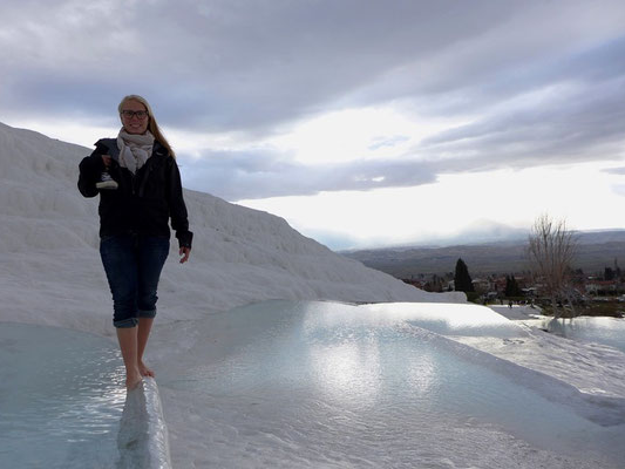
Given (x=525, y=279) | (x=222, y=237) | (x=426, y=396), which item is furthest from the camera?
(x=525, y=279)

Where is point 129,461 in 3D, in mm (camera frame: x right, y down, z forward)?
(-976, 1210, 2401)

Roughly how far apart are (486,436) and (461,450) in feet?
1.76

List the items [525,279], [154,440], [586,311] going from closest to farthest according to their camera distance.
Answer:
[154,440] → [586,311] → [525,279]

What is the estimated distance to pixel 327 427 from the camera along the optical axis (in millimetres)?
3794

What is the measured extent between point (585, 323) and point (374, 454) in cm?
2819

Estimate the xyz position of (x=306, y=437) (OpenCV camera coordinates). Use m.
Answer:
(-0.05, 1.58, 3.51)

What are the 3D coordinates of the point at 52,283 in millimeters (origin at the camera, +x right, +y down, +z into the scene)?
(-6498, 1217, 11201)

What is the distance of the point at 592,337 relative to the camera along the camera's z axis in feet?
60.4

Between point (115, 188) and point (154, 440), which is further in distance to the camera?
point (115, 188)

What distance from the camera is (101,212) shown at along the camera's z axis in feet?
11.4

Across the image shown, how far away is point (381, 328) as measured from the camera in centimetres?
896

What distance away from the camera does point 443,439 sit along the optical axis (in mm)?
3788

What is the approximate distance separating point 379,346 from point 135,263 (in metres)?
4.76

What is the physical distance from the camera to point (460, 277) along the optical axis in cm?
7348

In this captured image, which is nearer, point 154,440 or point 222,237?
point 154,440

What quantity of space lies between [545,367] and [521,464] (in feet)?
16.0

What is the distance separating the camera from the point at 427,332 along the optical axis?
9203mm

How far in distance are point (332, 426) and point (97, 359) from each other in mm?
2917

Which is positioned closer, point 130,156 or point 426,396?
point 130,156

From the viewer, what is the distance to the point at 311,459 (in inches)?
123

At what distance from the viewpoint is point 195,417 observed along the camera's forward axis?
3.63 m

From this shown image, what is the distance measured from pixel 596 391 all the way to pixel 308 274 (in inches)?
909
